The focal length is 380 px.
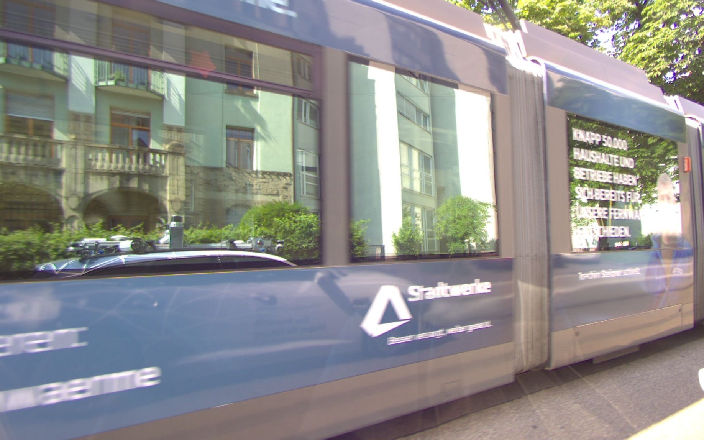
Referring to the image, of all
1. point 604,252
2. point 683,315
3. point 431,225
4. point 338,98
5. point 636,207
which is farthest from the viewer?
point 683,315

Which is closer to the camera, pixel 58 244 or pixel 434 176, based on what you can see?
pixel 58 244

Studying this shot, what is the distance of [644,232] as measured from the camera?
4.32m

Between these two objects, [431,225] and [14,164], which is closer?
[14,164]

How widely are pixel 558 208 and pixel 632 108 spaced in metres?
1.84

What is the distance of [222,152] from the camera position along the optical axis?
4.34 metres

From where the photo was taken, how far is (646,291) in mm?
4218

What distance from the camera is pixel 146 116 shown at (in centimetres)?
387

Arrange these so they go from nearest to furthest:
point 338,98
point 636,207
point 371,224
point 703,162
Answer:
point 338,98 → point 371,224 → point 636,207 → point 703,162

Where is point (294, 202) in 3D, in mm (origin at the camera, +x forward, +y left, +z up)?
(4754, 729, 207)

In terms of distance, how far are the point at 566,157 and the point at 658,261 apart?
203 cm

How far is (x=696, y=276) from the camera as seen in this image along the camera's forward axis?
4.95m

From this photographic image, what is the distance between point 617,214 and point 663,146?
148cm

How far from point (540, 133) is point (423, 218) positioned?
55.2 inches

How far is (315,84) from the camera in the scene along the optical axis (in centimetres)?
215

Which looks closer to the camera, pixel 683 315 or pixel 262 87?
pixel 262 87

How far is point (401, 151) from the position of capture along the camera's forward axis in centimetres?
310

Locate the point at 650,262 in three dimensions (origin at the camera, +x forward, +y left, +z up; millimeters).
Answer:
(4277, -3389, -464)

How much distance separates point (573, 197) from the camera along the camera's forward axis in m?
3.50

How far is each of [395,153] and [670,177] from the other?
3777mm

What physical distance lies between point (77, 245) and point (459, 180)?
8.55ft

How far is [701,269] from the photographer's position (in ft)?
16.7

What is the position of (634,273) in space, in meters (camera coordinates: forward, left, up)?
(4.09, -3.06, -0.55)
